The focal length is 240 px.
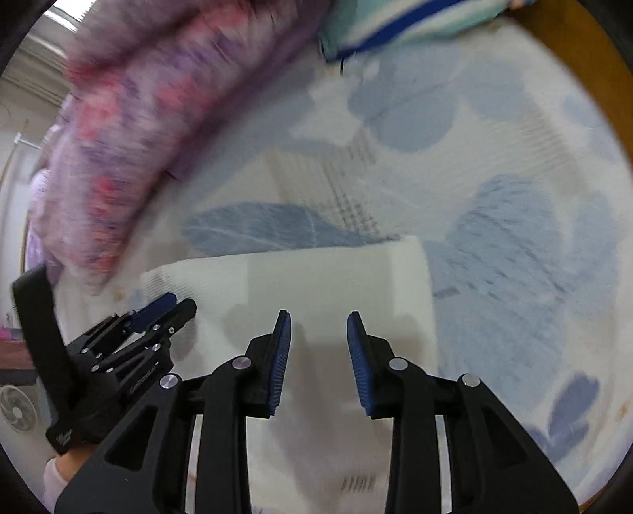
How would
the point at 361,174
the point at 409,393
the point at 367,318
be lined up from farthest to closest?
the point at 361,174, the point at 367,318, the point at 409,393

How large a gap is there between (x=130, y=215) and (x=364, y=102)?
34.6 cm

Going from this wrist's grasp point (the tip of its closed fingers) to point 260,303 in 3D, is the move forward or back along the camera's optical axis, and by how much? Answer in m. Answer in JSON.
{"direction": "forward", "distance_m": 0.031}

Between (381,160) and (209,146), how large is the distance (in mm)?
200

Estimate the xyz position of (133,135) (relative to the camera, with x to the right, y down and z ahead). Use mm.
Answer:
(-195, -132, 184)

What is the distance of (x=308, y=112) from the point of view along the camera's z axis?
0.21m

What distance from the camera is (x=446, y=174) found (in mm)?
162

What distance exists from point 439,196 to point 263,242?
14.9 centimetres

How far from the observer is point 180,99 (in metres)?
0.19

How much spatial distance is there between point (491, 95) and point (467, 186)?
0.11 meters

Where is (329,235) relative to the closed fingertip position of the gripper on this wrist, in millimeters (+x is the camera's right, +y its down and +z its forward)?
(10, -55, 61)

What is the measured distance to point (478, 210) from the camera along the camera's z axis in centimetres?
15.1

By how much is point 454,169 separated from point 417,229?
0.06 m

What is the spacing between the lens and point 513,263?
137 mm

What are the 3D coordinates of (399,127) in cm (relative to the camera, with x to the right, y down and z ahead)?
(7.1, -11.1, 17.8)

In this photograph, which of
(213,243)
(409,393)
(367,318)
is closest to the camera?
(409,393)

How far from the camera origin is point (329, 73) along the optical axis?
0.21 metres

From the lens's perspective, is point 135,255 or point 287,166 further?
point 135,255

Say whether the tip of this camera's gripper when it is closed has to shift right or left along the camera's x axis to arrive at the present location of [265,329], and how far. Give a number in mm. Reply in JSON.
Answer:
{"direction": "left", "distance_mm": 35}

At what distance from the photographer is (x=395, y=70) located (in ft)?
0.60

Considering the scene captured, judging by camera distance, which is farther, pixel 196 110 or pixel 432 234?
pixel 196 110

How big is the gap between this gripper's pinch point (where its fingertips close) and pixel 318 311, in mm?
23

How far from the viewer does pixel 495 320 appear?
0.14 metres

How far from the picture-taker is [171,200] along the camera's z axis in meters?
0.26

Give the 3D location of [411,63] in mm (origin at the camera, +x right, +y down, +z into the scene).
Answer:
(97, -198, 175)

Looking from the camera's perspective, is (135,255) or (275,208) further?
(135,255)

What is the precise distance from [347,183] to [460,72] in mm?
174
